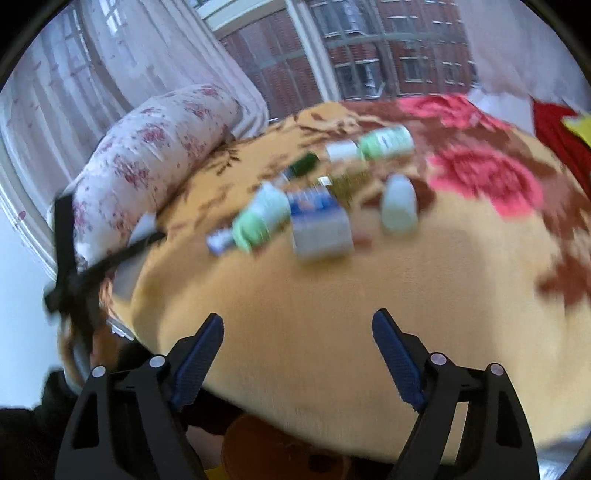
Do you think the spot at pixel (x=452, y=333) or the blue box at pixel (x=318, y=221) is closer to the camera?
the spot at pixel (x=452, y=333)
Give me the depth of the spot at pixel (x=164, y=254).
0.329 m
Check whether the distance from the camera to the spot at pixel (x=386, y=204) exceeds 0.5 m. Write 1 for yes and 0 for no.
0
